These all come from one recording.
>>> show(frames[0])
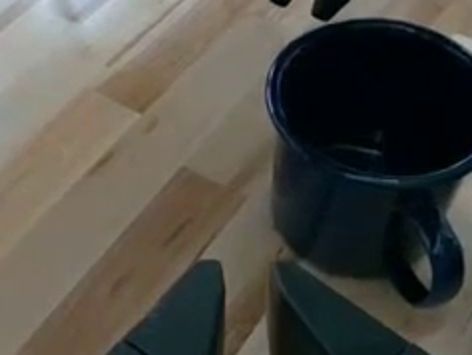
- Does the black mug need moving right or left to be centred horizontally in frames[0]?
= left
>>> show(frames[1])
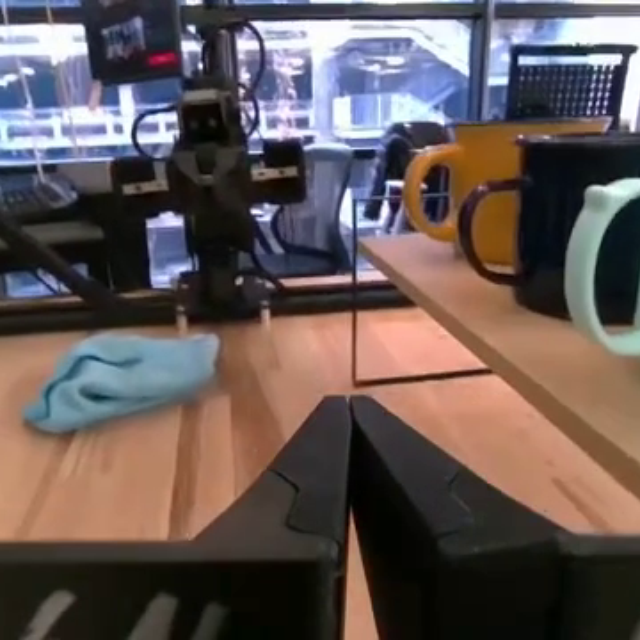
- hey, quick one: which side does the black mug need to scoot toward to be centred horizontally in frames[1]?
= left
